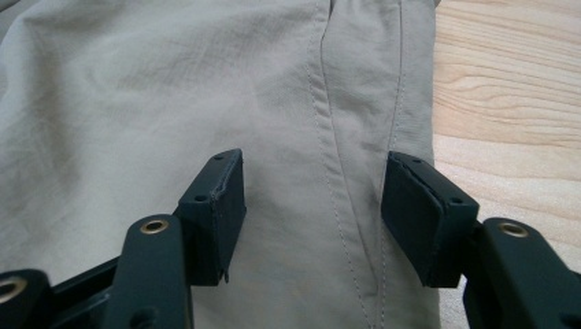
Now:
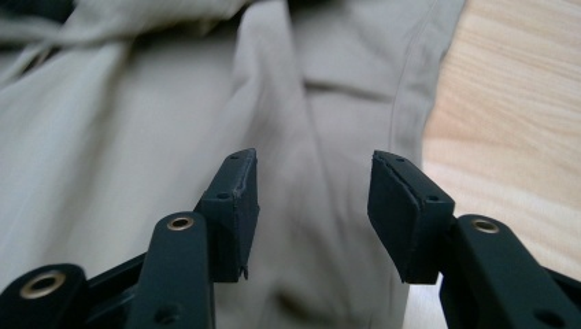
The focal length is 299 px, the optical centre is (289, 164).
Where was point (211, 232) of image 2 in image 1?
on the gripper
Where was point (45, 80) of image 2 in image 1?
out of view
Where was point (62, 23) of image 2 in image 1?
out of view
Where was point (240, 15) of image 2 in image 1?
out of view
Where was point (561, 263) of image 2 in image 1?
hidden
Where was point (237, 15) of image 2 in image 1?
out of view
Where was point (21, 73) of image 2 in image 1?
out of view
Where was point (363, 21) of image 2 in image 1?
out of view
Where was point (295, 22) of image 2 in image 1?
out of view
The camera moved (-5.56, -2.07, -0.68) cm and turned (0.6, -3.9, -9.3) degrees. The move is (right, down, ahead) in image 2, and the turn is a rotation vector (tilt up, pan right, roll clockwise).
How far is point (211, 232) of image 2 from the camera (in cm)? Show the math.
Match in image 1: it moves with the camera, so can't triangulate
Estimated depth ~ 7.3 cm
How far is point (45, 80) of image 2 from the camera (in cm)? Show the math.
Match in image 1: out of view, so can't triangulate
Estimated depth ~ 15.2 cm
